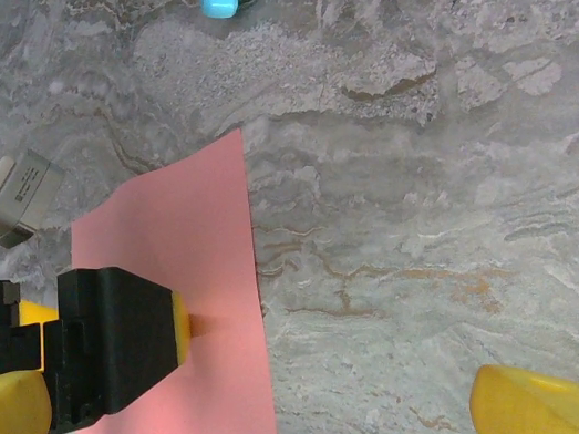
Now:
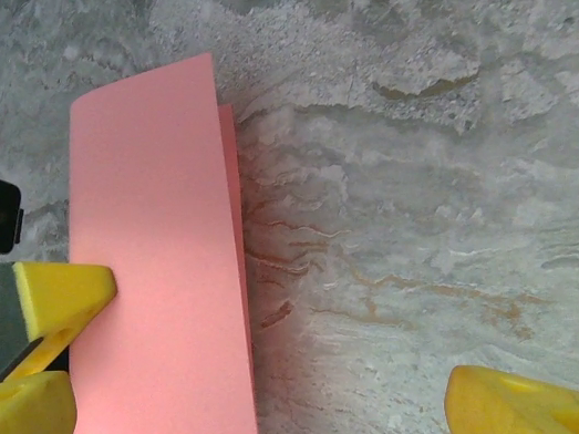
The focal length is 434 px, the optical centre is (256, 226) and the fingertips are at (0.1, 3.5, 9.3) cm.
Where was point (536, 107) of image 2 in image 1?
[488, 96]
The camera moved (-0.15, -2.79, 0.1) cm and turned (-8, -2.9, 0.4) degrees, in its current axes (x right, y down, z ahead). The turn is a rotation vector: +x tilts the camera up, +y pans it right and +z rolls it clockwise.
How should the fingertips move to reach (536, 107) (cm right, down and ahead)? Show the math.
Match in image 1: (488, 96)
Lens distortion: small
Corrected for the turn = (488, 96) rotated by (8, 2.9, -0.4) degrees = (530, 20)
Shift in y = 20 - 107 = -87 px
Pixels from centre = 20 - 226 = -206 px
Depth = (focal length * move down - pixels from centre * move ahead) / shift = (434 * (-2.79) - (-206) * 0.1) / (-87) = (-1210.86 - (-20.6)) / (-87) = -1190.26 / (-87) = 13.7 cm
Right of the camera ~ 9.0 cm
Down from the camera ~ -3.8 cm
Offset = (right, down, depth) - fingertips = (9.0, -3.8, 13.7) - (0.1, 3.5, 9.3) = (8.9, -7.3, 4.4) cm
Would the fingertips close on that exact spot? no
